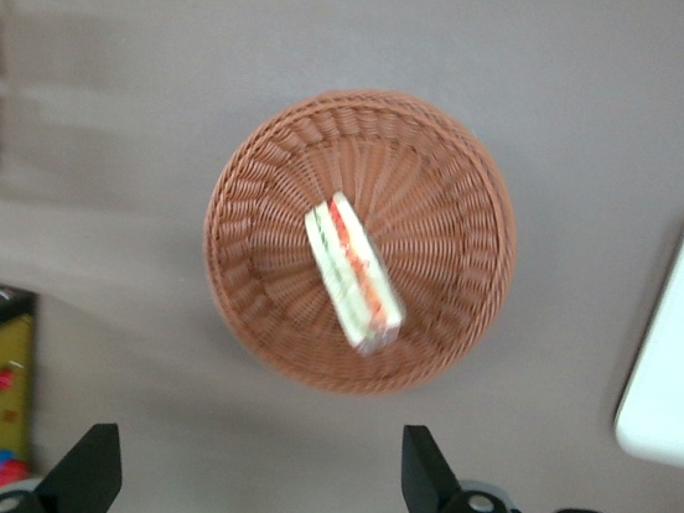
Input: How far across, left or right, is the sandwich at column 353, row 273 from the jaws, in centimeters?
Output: 6 centimeters to the right.
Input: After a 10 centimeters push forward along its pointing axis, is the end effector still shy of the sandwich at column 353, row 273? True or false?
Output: True.
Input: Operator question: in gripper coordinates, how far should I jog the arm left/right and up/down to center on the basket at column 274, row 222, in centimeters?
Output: 1 centimeter to the left and 5 centimeters up.
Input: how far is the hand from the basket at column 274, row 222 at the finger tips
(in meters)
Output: 0.35 meters.
